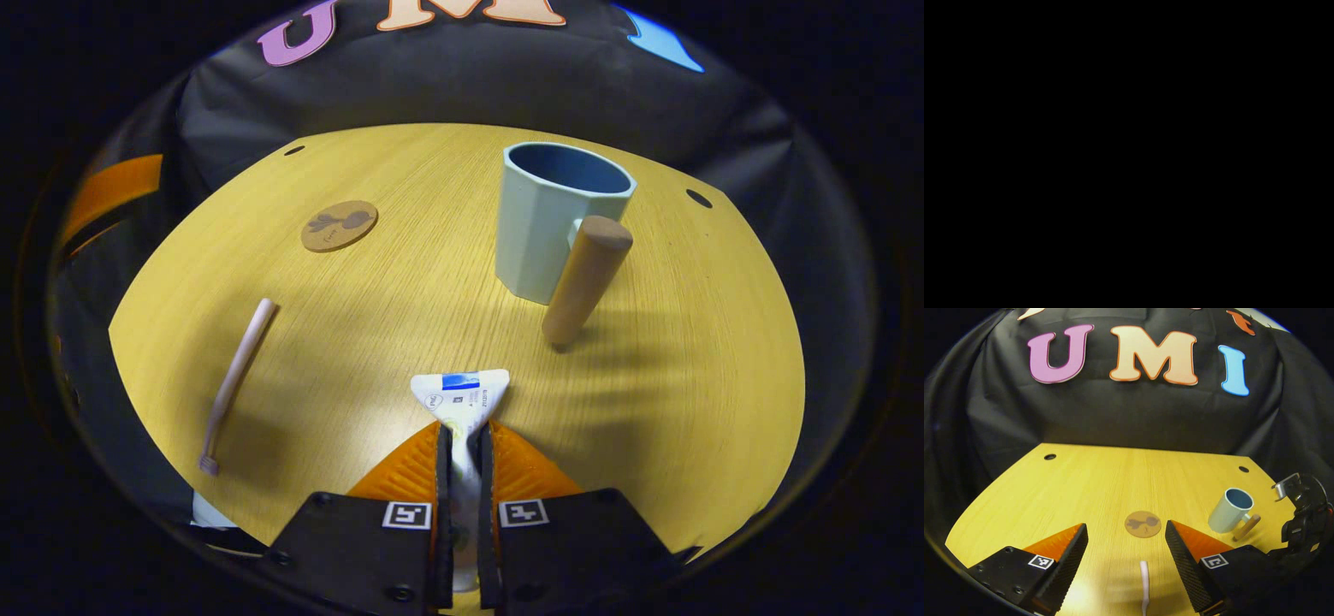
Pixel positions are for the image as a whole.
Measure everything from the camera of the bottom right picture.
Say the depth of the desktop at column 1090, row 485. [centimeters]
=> ~43.1 centimeters
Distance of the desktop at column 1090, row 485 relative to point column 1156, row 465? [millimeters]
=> ~258 millimeters
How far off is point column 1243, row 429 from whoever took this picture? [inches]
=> ~22.7 inches
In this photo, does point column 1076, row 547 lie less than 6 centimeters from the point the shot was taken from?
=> No
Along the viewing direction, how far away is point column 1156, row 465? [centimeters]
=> ~56.0 centimeters
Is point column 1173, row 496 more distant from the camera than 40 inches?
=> No
